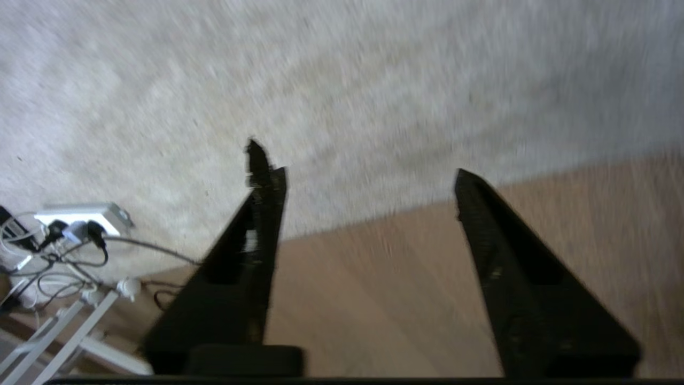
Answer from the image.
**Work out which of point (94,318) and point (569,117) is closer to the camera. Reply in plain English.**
Of point (94,318) and point (569,117), the camera is closer to point (569,117).

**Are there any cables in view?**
Yes, there are cables at the left side of the photo.

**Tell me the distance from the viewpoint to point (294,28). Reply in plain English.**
Seen from the camera, point (294,28) lies at a depth of 31.8 centimetres.

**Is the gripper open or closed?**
The gripper is open.

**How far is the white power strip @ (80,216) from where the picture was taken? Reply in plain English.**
The camera sees the white power strip @ (80,216) at a depth of 61.0 centimetres.

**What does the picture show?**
Two black gripper fingers are above a light grey rug and a brown floor, with a white power strip, cables and a white rack at the left.

